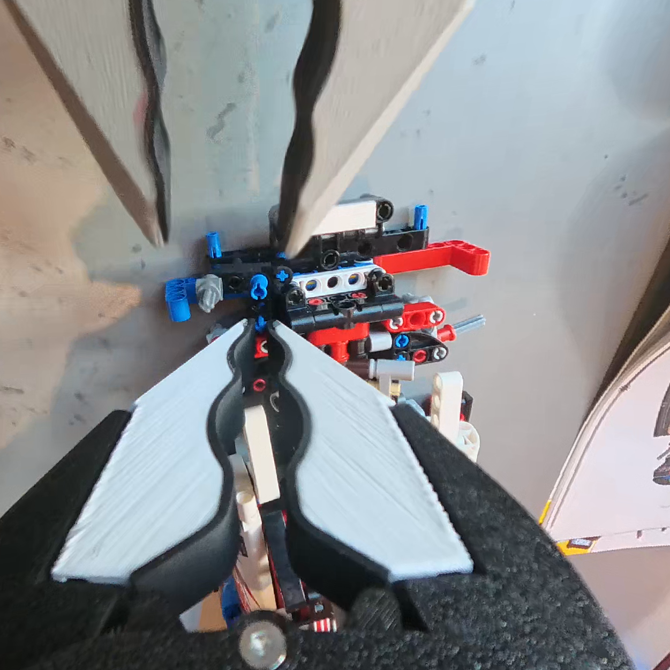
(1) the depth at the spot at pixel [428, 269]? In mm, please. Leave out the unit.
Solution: 180
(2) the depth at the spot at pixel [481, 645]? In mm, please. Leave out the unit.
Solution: 56
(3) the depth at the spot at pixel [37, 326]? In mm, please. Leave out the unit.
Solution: 148
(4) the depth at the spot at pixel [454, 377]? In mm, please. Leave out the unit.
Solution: 168
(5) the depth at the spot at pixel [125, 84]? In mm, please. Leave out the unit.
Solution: 72
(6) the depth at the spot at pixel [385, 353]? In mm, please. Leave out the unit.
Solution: 170
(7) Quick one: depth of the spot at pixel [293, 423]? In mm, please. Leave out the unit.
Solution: 105
